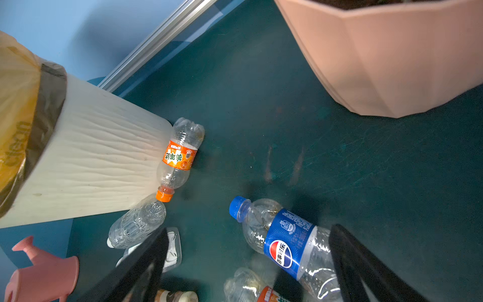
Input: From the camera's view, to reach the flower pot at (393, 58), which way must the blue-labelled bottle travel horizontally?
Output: right
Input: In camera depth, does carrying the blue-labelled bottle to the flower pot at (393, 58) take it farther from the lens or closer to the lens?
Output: closer
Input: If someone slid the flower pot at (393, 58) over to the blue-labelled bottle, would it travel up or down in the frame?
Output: down
